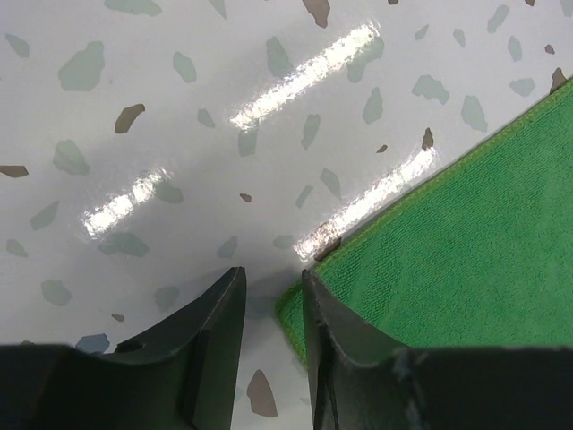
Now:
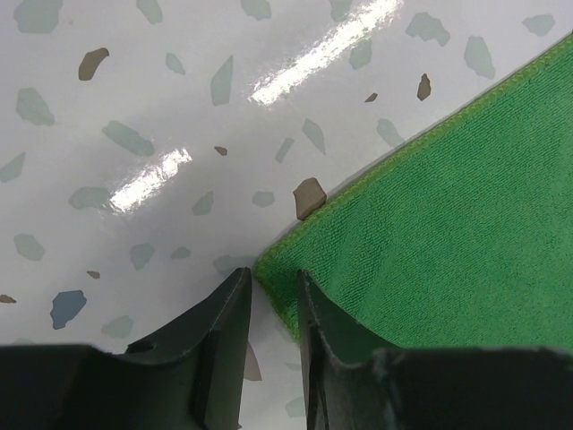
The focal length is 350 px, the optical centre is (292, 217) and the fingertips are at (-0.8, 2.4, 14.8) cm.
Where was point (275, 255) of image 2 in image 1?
[294, 295]
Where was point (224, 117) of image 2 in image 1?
[249, 167]
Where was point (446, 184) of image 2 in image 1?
[448, 226]
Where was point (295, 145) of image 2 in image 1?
[313, 192]
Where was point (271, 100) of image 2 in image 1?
[293, 151]
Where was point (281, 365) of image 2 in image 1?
[296, 399]
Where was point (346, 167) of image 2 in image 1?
[359, 213]
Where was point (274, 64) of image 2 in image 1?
[296, 118]
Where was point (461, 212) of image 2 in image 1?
[461, 251]
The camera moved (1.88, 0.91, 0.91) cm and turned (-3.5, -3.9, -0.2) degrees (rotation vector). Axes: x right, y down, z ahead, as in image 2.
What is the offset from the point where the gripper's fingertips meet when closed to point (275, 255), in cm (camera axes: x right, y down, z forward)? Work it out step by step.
Same point in image 1: (294, 295)
Lens distortion: small
Without the rotation = (294, 295) rotated by (3.5, 3.9, 0.2) degrees = (317, 273)
Parallax in x = 317 − 275 = 42 px
Pixels from centre = 317 − 292 = 25 px
Depth = (focal length × move right − pixels from centre × move ahead) / parallax = (350 × 1.88 − 25 × 0.91) / 42 = (658 − 22.75) / 42 = 635.25 / 42 = 15.1 cm
Right of the camera = (x − centre x) × depth / focal length = (275 − 292) × 15.1 / 350 = -0.7 cm
Down from the camera = (y − centre y) × depth / focal length = (255 − 217) × 15.1 / 350 = 1.6 cm
From the fingertips = (right, down, depth) − fingertips = (-0.7, 1.6, 15.1) − (-0.8, 2.4, 14.8) = (0.1, -0.8, 0.3) cm
If I closed now, would that point be between the fingertips? maybe
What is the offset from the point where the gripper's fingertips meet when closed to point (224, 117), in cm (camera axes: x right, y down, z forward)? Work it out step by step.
Same point in image 1: (249, 167)
Lens distortion: small
Without the rotation = (249, 167) rotated by (3.5, 3.9, 0.2) degrees = (273, 145)
Parallax in x = 273 − 224 = 49 px
Pixels from centre = 273 − 292 = -19 px
Depth = (focal length × move right − pixels from centre × move ahead) / parallax = (350 × 1.88 − (-19) × 0.91) / 49 = (658 − (-17.29)) / 49 = 675.29 / 49 = 13.8 cm
Right of the camera = (x − centre x) × depth / focal length = (224 − 292) × 13.8 / 350 = -2.7 cm
Down from the camera = (y − centre y) × depth / focal length = (117 − 217) × 13.8 / 350 = -3.9 cm
From the fingertips = (right, down, depth) − fingertips = (-2.7, -3.9, 13.8) − (-0.8, 2.4, 14.8) = (-1.9, -6.3, -1.0) cm
If I closed now, would that point be between the fingertips? no
